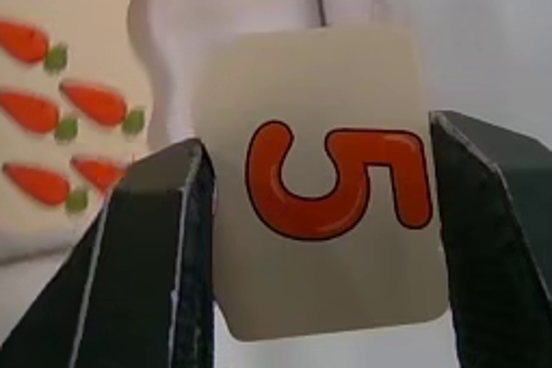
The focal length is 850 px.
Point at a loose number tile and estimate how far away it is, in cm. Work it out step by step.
Pixel: (332, 180)
Opposite edges: (304, 32), (336, 333)
Size in pixels = √((336 − 304)² + (333 − 32)²) = 303 px
True size ≈ 3.5 cm
Distance = focal length × true size / size in pixels = 850 × 3.5 / 303 = 9.8 cm
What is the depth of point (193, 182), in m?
0.087
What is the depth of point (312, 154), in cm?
9.6
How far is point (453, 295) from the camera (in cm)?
9.3
